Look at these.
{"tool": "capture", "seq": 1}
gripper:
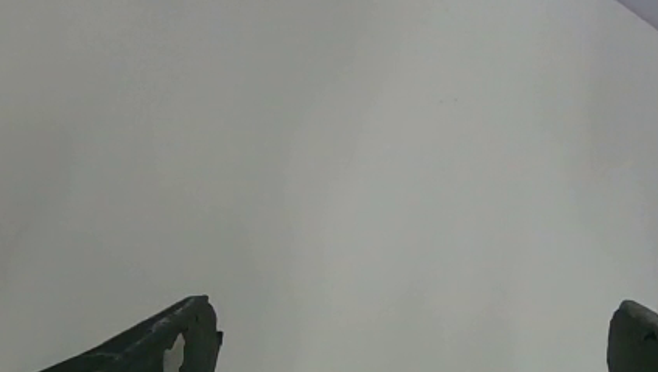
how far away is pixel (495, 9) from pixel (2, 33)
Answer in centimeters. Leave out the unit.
35.3
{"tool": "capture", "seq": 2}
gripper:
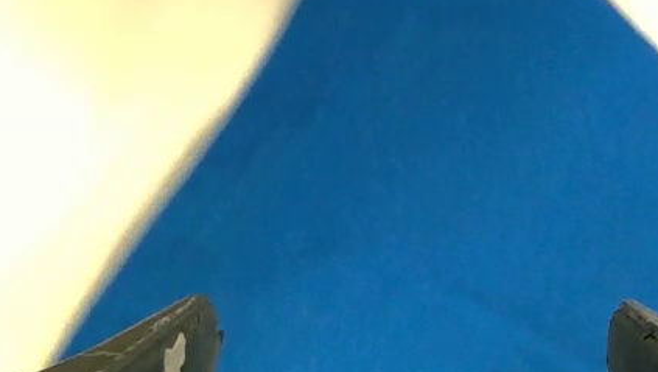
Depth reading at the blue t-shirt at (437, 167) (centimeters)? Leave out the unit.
23.4
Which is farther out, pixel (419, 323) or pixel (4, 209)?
pixel (419, 323)
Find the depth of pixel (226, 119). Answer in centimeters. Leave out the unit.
21.6
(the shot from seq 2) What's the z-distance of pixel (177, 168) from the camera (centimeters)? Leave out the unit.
21.9
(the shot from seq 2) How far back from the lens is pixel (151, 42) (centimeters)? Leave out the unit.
20.6
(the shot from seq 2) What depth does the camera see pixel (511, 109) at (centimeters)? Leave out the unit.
23.2
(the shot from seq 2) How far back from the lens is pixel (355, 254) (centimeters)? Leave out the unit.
24.0
